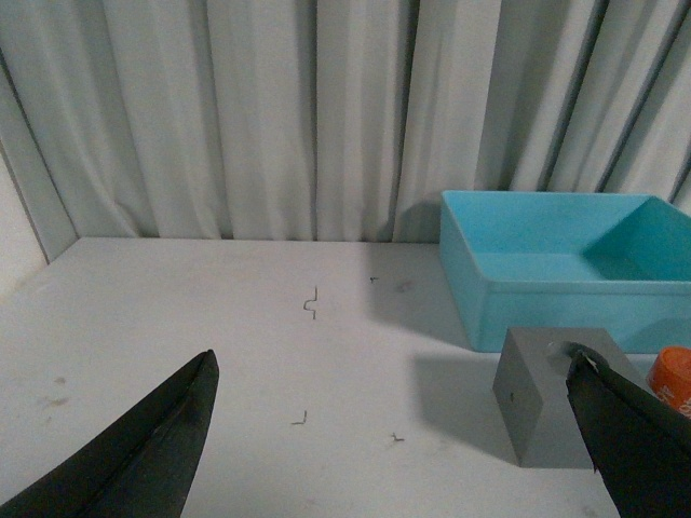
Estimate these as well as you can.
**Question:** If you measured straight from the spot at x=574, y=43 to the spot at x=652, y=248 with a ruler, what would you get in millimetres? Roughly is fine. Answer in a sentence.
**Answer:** The straight-line distance between the spot at x=574, y=43 and the spot at x=652, y=248 is 302 millimeters.

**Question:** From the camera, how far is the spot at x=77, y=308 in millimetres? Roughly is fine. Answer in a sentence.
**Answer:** From the lens, the spot at x=77, y=308 is about 539 millimeters away.

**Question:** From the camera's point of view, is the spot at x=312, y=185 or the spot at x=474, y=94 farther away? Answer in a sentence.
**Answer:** Between the spot at x=474, y=94 and the spot at x=312, y=185, the more distant from the lens is the spot at x=312, y=185.

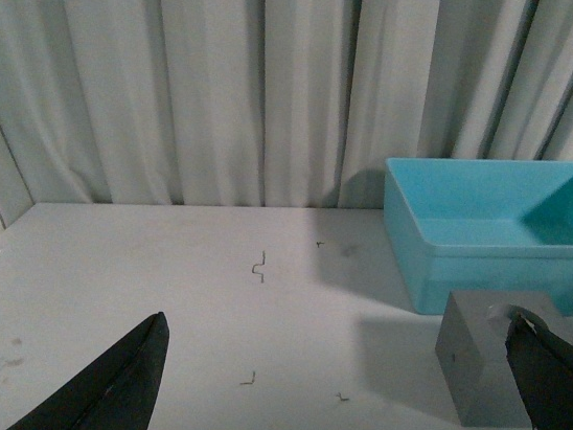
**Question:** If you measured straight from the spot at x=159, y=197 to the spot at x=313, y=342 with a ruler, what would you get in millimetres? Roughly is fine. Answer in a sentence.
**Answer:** The straight-line distance between the spot at x=159, y=197 and the spot at x=313, y=342 is 373 millimeters.

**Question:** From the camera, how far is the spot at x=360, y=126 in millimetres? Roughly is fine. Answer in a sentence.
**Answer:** From the lens, the spot at x=360, y=126 is about 600 millimeters away.

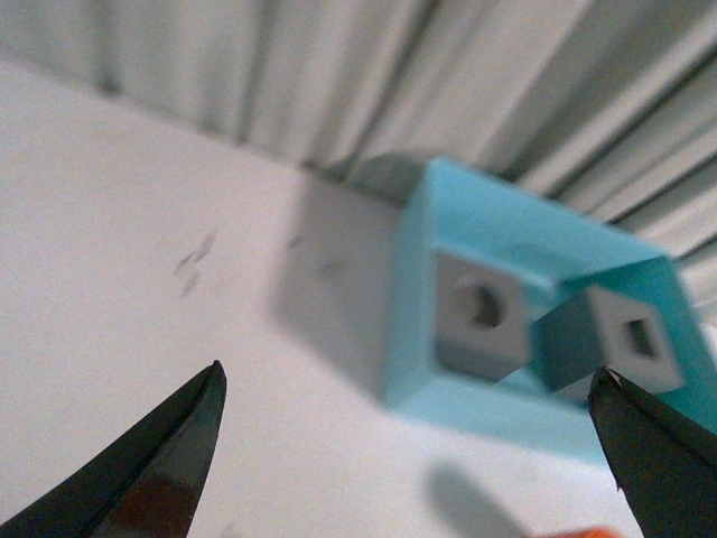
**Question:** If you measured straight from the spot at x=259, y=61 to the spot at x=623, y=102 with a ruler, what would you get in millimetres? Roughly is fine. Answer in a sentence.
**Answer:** The straight-line distance between the spot at x=259, y=61 and the spot at x=623, y=102 is 328 millimeters.

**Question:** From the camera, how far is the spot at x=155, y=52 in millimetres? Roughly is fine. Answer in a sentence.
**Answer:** From the lens, the spot at x=155, y=52 is about 406 millimeters away.

